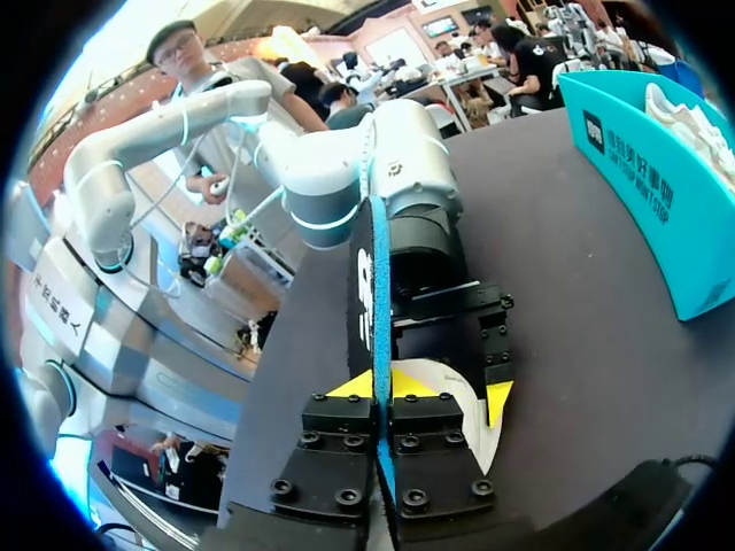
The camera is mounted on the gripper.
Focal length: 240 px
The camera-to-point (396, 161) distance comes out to 0.7 feet.
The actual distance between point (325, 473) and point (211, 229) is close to 7.7 feet.
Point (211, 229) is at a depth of 5.8 feet.
